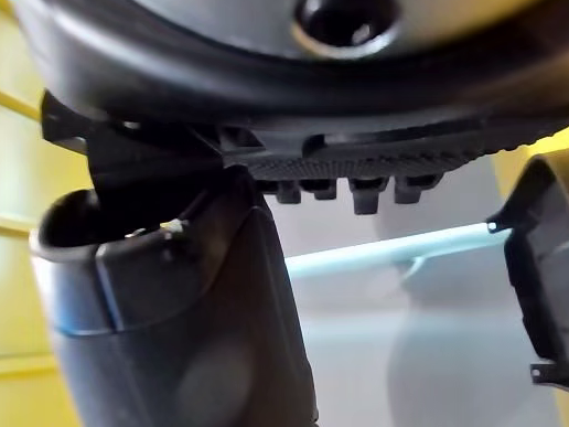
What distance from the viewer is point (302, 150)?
0.232 feet

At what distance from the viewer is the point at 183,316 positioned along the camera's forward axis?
0.059 metres

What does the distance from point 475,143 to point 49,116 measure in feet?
0.281

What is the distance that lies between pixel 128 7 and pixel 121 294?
0.043 metres

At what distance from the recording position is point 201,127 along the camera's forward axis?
0.214 ft

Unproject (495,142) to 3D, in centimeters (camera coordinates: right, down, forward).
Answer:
(4.1, -1.4, 6.3)

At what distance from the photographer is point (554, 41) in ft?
0.150

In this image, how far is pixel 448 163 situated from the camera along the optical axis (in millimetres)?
74

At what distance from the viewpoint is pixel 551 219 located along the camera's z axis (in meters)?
0.190

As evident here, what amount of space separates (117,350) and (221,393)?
0.021 meters

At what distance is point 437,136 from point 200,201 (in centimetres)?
4.6

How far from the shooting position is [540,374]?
0.614 feet

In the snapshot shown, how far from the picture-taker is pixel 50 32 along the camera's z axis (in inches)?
2.06

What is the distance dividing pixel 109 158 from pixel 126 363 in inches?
1.52

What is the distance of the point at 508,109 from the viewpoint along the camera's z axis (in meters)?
0.052

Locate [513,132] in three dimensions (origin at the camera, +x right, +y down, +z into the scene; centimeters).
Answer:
(4.2, -1.5, 5.9)

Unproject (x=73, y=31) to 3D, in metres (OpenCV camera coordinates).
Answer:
(-0.030, -0.026, 0.051)

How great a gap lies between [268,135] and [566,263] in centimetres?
20.8

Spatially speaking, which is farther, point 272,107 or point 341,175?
point 341,175

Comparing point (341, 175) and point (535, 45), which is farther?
point (341, 175)
